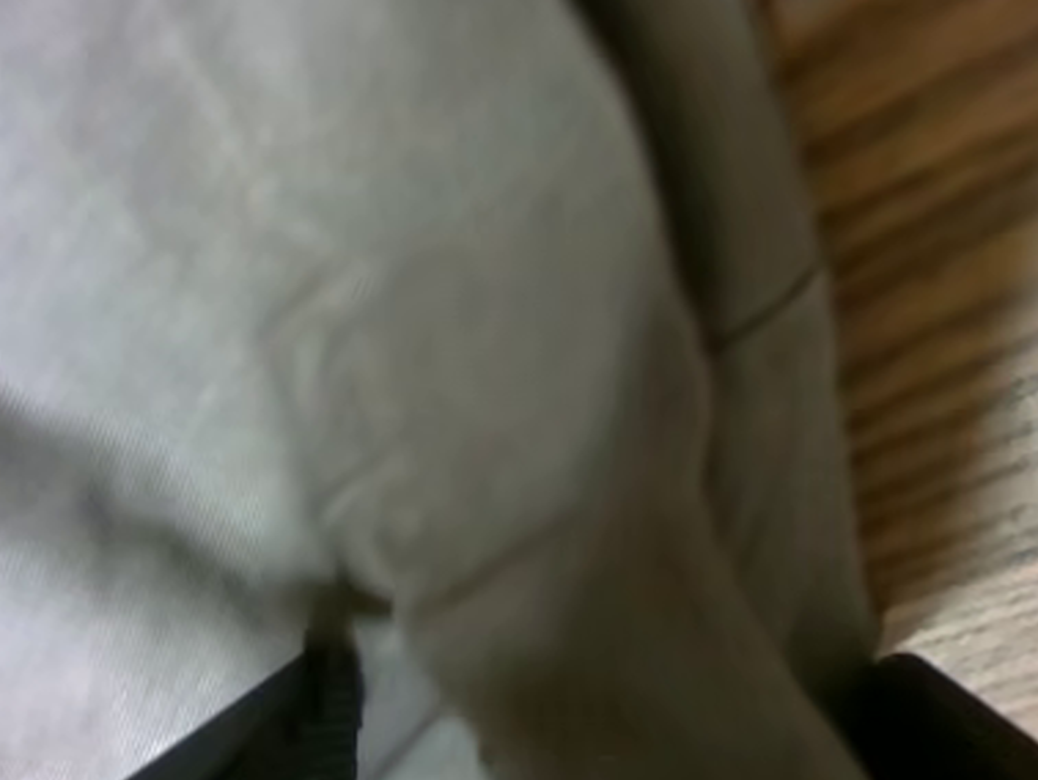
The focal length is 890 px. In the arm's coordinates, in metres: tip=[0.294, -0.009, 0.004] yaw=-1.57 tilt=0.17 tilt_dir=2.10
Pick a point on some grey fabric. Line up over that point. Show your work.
Grey fabric: at (226, 330)
Spot straight below the gripper: (605, 699)
Gap right in the image ≈ -0.038 m
Gap up in the image ≈ 0.038 m
Image right, in the arm's axes = (cos(yaw), sin(yaw)) = (cos(-1.57), sin(-1.57)) = (0.001, -1.000)
Image up, in the arm's axes = (-sin(yaw), cos(yaw)) = (1.000, 0.001)
Move = gap right × image right + gap up × image up = -0.038 × (0.001, -1.000) + 0.038 × (1.000, 0.001) = (0.038, 0.038) m
Target = tip + move = (0.294, -0.009) + (0.038, 0.038) = (0.332, 0.029) m
Length of the move = √(0.038² + 0.038²) = 0.054 m
Lined up already (within 0.02 m)? 0.054 ≥ 0.02, so no
